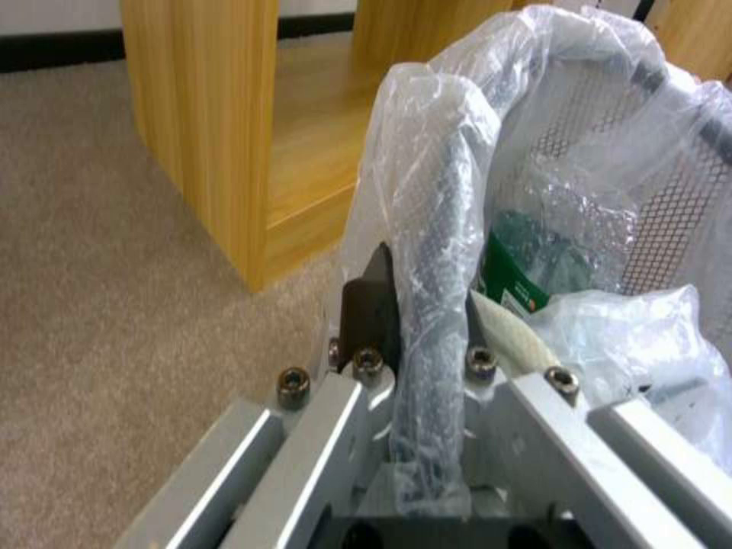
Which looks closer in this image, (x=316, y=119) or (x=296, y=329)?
(x=296, y=329)

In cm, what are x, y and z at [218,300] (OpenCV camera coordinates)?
(-21.1, 2.5, 53.4)

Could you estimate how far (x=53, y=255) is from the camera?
0.513 meters

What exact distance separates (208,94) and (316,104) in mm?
313

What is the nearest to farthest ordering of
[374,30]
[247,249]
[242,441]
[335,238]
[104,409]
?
[242,441], [104,409], [247,249], [335,238], [374,30]

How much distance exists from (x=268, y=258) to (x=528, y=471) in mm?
498

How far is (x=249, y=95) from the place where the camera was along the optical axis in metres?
0.417

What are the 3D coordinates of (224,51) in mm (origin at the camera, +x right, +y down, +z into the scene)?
(-161, -194, 423)

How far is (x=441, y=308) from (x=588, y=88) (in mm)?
101

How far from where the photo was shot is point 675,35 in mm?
1128

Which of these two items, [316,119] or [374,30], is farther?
[374,30]

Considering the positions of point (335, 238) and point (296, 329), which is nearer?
point (296, 329)

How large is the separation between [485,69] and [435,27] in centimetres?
82.6

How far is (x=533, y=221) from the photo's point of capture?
0.186 metres

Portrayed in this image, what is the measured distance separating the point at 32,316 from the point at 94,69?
1.779 ft

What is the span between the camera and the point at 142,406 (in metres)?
0.425

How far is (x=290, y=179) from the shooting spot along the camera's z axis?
0.587 meters

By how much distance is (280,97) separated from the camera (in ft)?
2.406

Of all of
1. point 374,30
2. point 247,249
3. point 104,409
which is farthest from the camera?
point 374,30

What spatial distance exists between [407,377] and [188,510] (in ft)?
0.178

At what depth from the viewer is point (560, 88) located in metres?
0.142

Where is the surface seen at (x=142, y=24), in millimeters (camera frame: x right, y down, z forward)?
(-327, -279, 540)

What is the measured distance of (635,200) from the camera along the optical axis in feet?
0.582
